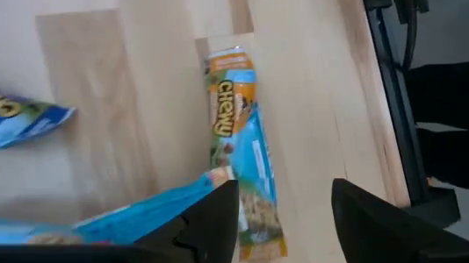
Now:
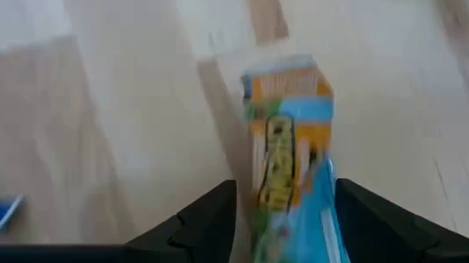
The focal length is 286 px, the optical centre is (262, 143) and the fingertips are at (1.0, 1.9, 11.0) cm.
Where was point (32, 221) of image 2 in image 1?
[81, 122]
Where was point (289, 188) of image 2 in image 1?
[231, 122]
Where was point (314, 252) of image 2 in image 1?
[248, 163]
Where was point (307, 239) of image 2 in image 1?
[244, 156]
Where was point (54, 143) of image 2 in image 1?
[98, 74]
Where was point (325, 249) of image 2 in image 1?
[255, 161]
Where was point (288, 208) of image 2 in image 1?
[230, 135]
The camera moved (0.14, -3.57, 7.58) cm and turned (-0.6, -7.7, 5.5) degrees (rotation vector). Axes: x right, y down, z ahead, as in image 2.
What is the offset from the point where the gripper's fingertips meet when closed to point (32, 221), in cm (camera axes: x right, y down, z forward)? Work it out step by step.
Match in image 1: (81, 122)
Lens distortion: small
Without the rotation = (81, 122) rotated by (0.6, 7.7, -5.5) degrees = (130, 135)
Shift in x = 130 - 32 = 98 px
Pixels from centre = 130 - 262 = -132 px
Depth = (focal length · move right - pixels from centre · move ahead) / shift = (286 · 0.14 - (-132) · 7.58) / 98 = (40.04 - (-1000.56)) / 98 = 1040.6 / 98 = 10.6 cm
Right of the camera = (x - centre x) · depth / focal length = (32 - 262) · 10.6 / 286 = -8.5 cm
Down from the camera = (y - centre y) · depth / focal length = (221 - 143) · 10.6 / 286 = 2.9 cm
Offset = (right, down, depth) - fingertips = (-8.5, 2.9, 10.6) - (1.0, 1.9, 11.0) = (-9.5, 1.0, -0.4) cm
Between the fingers? no
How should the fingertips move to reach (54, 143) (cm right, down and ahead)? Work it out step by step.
Match in image 1: (98, 74)
Lens distortion: small
Without the rotation = (98, 74) rotated by (0.6, 7.7, -5.5) degrees = (140, 89)
Shift in x = 140 - 54 = 86 px
Pixels from centre = 140 - 262 = -122 px
Depth = (focal length · move right - pixels from centre · move ahead) / shift = (286 · 0.14 - (-122) · 7.58) / 86 = (40.04 - (-924.76)) / 86 = 964.8 / 86 = 11.2 cm
Right of the camera ≈ -8.3 cm
Down from the camera ≈ 0.0 cm
Offset = (right, down, depth) - fingertips = (-8.3, 0.0, 11.2) - (1.0, 1.9, 11.0) = (-9.3, -1.9, 0.2) cm
Between the fingers? no
